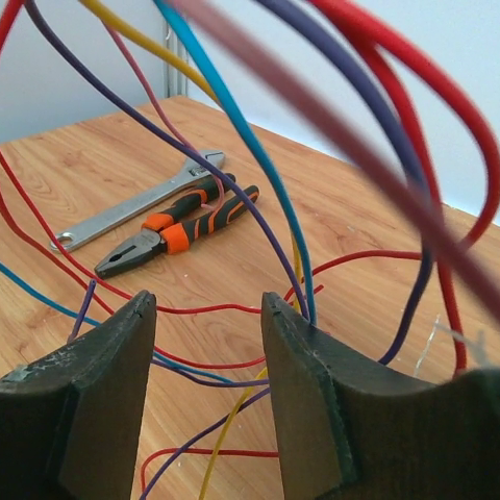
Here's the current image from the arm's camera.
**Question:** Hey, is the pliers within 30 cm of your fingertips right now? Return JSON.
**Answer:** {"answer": true}

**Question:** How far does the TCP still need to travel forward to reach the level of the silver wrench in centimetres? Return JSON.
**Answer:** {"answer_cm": 18.1}

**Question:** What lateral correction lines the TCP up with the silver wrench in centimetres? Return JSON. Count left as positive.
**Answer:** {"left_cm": 11.4}

